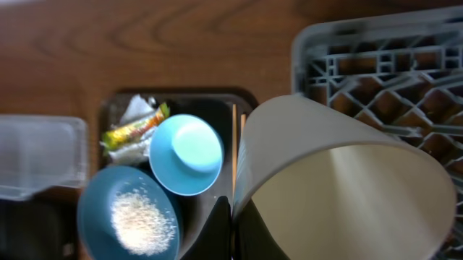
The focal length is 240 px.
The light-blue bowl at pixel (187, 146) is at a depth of 40cm.
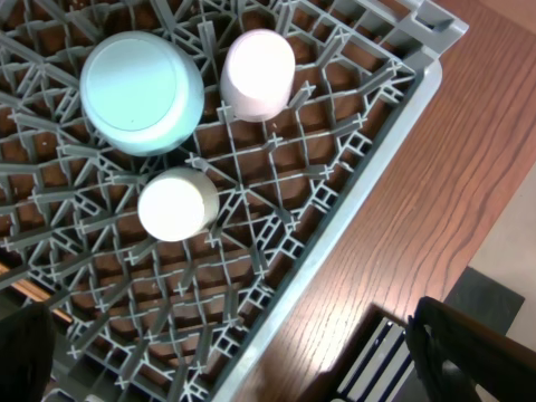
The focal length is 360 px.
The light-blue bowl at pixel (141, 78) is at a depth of 32cm.
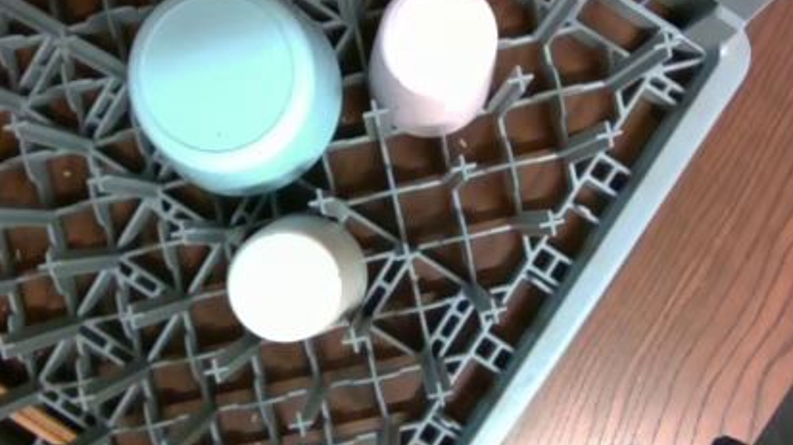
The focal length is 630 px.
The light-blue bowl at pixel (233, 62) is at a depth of 32cm.
